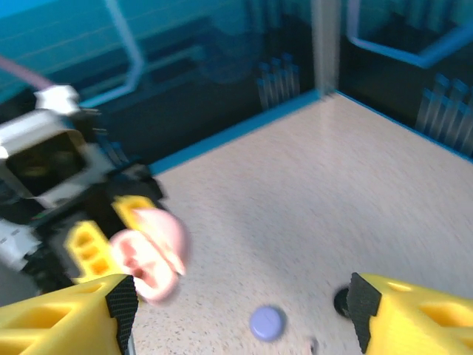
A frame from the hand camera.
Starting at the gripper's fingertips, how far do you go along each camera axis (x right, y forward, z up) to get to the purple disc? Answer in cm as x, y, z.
[4.0, 32.4, -17.1]
